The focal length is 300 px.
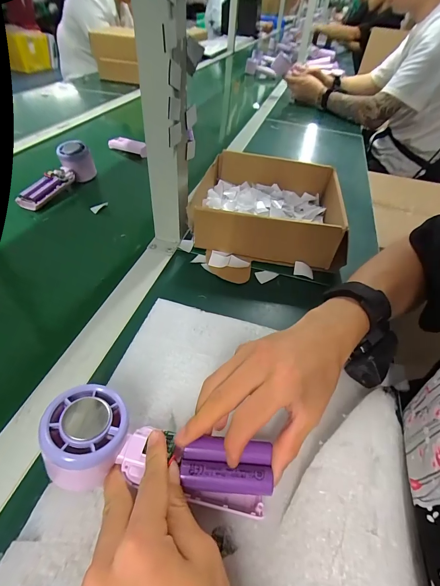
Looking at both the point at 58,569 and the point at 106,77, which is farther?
the point at 106,77

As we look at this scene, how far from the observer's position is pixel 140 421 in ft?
0.86

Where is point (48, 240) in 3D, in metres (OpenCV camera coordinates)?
(-0.306, -0.093, 0.537)

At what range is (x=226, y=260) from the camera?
424mm

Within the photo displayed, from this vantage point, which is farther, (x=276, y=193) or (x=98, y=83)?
(x=98, y=83)

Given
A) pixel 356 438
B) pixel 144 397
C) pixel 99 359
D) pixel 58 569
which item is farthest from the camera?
pixel 99 359

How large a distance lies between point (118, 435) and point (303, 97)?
48.45 inches

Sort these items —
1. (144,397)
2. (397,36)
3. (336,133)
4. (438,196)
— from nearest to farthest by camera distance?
(144,397)
(438,196)
(336,133)
(397,36)

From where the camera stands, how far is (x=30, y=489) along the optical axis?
23.2cm

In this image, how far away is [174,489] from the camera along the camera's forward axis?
19.2 cm

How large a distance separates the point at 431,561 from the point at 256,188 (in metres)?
0.50

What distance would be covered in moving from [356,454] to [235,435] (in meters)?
0.11

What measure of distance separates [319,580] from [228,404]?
0.12m

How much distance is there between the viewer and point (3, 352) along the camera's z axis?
77.8cm

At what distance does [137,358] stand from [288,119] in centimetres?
93.0

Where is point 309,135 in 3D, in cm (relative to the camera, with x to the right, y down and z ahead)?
(26.7, -46.9, 89.2)

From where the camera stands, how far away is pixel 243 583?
7.80 inches

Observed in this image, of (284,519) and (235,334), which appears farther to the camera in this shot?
(235,334)

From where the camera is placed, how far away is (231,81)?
1.67 meters

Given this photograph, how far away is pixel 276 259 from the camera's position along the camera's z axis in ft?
1.42

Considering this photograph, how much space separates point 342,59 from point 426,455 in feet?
8.56

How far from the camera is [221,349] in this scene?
317mm

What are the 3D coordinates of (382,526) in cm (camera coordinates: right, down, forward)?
(11.4, 16.4, 21.0)
